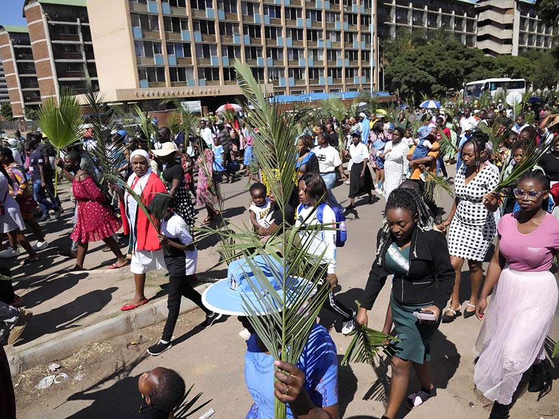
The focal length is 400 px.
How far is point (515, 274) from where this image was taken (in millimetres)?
2876

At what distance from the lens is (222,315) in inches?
191

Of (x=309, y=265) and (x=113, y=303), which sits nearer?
(x=309, y=265)

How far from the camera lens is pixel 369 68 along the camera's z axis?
64.0 m

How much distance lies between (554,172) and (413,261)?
376 cm

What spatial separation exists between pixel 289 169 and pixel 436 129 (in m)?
6.57

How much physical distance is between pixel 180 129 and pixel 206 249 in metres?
5.22

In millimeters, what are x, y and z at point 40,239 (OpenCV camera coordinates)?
(-4507, 570, 7723)

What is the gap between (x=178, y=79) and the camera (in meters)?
47.1

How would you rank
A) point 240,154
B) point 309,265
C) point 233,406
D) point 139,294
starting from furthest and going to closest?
point 240,154
point 139,294
point 233,406
point 309,265

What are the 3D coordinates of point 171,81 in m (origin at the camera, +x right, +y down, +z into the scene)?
(-12.37, -14.70, 46.56)

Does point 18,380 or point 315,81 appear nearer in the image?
point 18,380

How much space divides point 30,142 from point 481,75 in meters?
55.4

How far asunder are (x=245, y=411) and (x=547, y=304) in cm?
245

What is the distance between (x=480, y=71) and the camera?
171 feet

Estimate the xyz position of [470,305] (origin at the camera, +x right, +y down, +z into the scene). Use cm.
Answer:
(214, 108, 447)

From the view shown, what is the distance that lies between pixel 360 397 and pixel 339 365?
1.69 feet

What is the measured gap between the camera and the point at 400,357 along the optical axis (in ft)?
9.58

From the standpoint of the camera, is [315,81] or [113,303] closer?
[113,303]

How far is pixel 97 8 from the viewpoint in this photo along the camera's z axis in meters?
47.1

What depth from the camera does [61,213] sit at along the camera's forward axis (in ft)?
34.2

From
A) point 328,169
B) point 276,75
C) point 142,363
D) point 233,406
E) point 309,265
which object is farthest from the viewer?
point 276,75

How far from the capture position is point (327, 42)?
58706 mm
